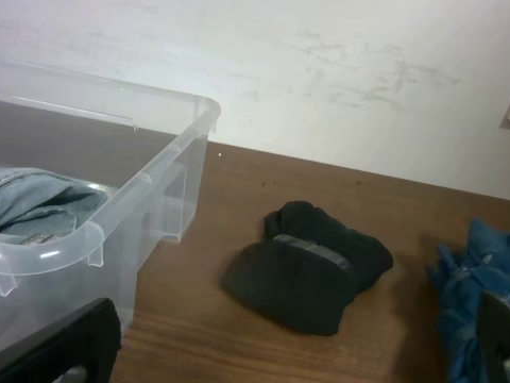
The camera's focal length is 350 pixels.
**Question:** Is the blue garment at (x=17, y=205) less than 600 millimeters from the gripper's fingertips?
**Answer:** yes

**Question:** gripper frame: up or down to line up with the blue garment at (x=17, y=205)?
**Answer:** down

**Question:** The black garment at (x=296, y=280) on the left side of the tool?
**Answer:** no

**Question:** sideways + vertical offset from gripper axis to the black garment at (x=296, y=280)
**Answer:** right: 11 millimeters, then down: 123 millimeters

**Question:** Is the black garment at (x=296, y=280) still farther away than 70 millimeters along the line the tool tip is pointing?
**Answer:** yes

